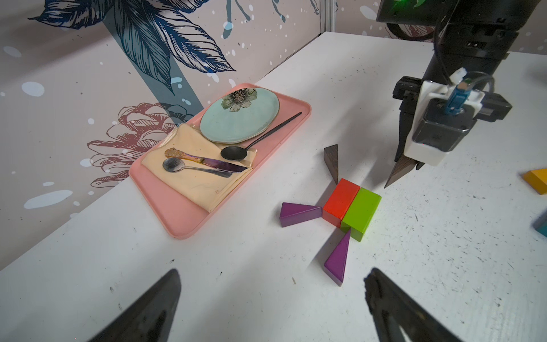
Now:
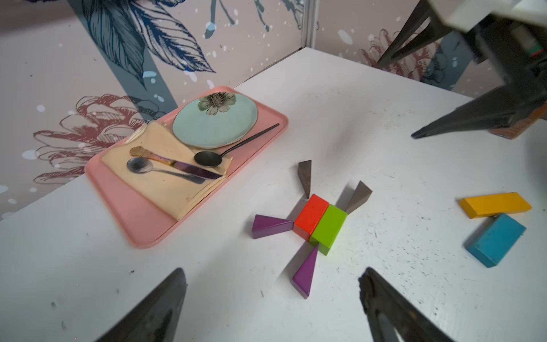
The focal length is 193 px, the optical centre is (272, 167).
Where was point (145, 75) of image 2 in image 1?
[173, 81]
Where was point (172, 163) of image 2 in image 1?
[201, 160]
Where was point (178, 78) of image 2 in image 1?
[202, 81]
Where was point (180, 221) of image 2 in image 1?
[212, 212]
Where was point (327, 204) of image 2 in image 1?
[357, 188]
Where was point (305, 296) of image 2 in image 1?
[339, 283]
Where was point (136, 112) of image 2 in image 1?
[167, 117]
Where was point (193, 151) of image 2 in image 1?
[220, 147]
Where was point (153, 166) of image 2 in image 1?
[185, 164]
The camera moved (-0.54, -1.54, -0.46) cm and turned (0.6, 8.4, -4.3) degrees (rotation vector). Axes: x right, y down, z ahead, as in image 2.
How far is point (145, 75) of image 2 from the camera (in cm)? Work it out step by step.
Same point in image 1: (173, 81)
Lens distortion: small, but non-square pixels can throw off triangulation
Depth by eye ≈ 43.4 cm
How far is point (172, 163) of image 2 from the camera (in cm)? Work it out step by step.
Same point in image 1: (201, 160)
Lens distortion: small
Corrected for the turn = (201, 160) rotated by (-0.6, -8.4, 4.3) degrees = (168, 155)
Parallax in y = 155 - 163 = -8 px, too small to triangulate
Depth by eye ≈ 39.3 cm
